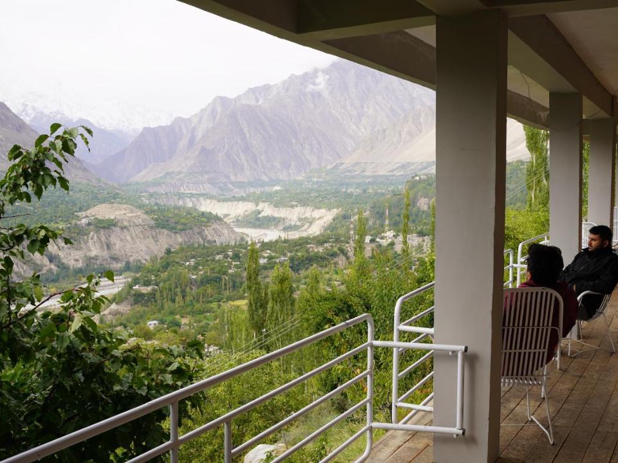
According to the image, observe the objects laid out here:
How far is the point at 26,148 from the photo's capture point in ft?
10.9

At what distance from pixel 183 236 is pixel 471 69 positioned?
130ft

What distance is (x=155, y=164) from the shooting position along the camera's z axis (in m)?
58.9

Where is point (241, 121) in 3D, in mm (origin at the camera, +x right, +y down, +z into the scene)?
(-7017, -11554, 69521)

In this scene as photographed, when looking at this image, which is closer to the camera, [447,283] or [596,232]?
[447,283]

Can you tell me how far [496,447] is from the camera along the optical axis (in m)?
3.33

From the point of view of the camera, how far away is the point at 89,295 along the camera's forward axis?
3.20 metres

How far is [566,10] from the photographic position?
118 inches

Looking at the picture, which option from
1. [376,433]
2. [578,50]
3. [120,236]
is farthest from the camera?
[120,236]

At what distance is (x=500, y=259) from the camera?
10.4 ft

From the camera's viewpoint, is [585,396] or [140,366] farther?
[585,396]

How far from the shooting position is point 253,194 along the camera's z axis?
6130cm

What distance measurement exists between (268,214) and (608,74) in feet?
161

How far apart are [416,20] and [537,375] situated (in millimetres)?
2006

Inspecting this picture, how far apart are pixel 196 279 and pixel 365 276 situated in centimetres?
1046

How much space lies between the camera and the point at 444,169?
3.22 meters

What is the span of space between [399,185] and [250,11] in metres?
60.1

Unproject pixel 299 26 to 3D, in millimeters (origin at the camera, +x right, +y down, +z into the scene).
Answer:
(-47, -1056, 3396)

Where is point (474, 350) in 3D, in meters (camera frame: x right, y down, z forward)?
(0.81, 0.58, 3.19)

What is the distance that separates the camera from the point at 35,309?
2897 mm

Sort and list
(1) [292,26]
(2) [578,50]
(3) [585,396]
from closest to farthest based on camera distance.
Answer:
(1) [292,26]
(3) [585,396]
(2) [578,50]

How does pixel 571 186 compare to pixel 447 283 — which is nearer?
pixel 447 283

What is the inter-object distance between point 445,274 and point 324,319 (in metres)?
27.2
